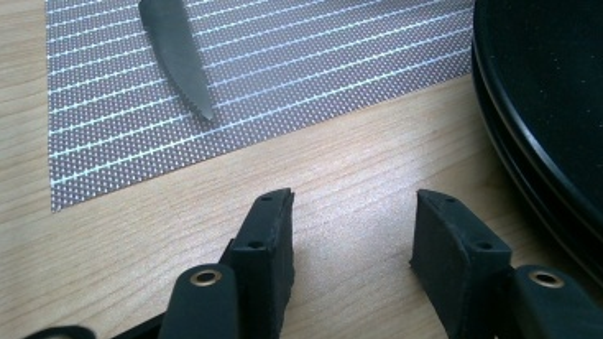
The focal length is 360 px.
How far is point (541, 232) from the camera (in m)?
0.115
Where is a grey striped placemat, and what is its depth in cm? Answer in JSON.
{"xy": [309, 60], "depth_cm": 15.8}
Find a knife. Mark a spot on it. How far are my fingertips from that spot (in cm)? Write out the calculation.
Where the fingertips would meet: at (351, 222), depth ≈ 11.4 cm
Knife: at (171, 45), depth ≈ 15.8 cm
Ahead = object depth - fingertip depth = 15.8 - 11.4 = 4.4 cm
Right of the fingertips ≈ -7.6 cm
Down from the fingertips ≈ -7.6 cm
Total distance = √(ahead² + right² + down²) = √(4.4² + (-7.6)² + (-7.6)²) = 11.6 cm
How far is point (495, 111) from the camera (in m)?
0.100
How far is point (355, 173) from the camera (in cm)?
12.8
